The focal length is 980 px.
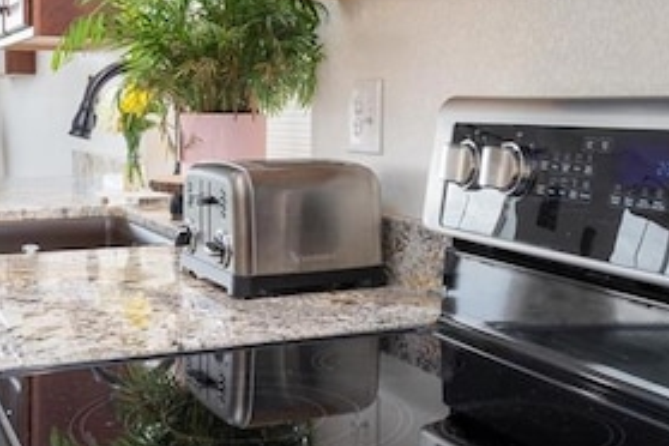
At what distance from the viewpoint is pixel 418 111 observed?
144cm

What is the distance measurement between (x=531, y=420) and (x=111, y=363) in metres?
0.44

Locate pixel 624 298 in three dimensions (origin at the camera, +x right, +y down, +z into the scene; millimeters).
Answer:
(278, 72, 932)

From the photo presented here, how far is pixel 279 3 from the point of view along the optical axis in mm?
1724

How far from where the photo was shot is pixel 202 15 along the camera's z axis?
176 centimetres

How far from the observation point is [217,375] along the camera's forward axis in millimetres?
1027

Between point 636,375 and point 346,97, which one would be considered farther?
point 346,97

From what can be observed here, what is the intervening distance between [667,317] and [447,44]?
23.5 inches

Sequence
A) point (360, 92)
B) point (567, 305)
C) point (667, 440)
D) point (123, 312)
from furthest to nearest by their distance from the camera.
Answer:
point (360, 92) → point (123, 312) → point (567, 305) → point (667, 440)

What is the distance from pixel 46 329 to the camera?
3.76ft

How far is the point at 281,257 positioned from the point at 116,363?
0.34m

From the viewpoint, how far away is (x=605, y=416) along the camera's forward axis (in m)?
0.89

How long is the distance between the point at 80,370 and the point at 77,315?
218 millimetres

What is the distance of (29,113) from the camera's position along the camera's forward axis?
15.7ft

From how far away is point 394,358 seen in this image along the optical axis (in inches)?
43.6

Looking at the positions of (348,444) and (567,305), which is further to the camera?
(567,305)

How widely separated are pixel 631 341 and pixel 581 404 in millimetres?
76

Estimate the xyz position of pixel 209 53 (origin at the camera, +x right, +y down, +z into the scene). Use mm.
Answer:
(-223, -304, 1749)

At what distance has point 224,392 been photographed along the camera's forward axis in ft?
3.21

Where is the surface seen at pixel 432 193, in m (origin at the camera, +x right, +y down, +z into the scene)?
(0.12, -0.04, 1.19)

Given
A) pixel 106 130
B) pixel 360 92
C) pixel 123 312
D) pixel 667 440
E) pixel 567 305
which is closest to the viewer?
pixel 667 440

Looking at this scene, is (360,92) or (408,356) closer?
(408,356)

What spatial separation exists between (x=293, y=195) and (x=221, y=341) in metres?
0.28
